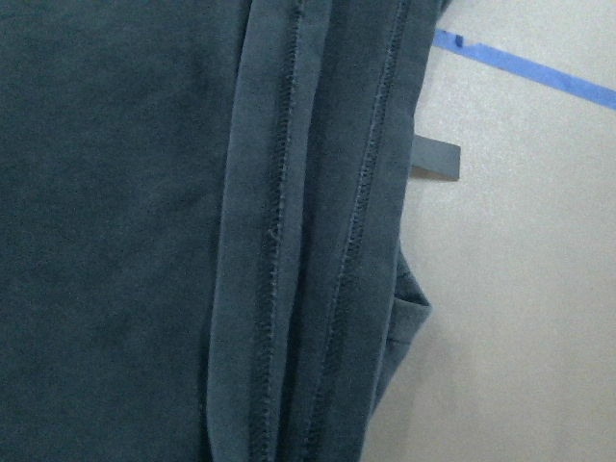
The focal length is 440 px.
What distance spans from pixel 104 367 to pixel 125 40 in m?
0.134

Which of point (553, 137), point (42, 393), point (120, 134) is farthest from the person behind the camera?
point (553, 137)

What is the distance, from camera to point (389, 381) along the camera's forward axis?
0.557 ft

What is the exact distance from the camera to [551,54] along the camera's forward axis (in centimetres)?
21.8

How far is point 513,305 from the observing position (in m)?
0.187

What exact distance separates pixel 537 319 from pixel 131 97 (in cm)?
19.4

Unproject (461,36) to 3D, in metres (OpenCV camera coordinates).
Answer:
(0.074, -0.094, 0.216)

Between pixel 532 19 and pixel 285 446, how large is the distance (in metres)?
0.228

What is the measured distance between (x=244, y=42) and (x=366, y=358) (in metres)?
0.135

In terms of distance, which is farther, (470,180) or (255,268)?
(470,180)

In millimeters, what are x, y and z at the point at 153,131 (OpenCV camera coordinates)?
(-64, -40, 183)

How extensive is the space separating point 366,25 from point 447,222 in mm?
95

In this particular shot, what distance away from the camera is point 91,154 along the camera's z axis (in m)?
0.178

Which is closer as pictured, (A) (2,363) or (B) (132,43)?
(A) (2,363)

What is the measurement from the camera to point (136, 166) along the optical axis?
0.585ft

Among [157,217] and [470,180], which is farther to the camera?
[470,180]

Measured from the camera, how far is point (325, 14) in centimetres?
19.6

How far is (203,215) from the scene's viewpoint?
0.572 ft

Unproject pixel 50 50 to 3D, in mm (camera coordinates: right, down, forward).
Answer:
(-109, -75, 187)

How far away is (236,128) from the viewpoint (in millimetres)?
178

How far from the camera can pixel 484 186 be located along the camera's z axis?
0.652ft

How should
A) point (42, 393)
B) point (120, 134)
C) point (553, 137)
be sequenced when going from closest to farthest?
point (42, 393), point (120, 134), point (553, 137)
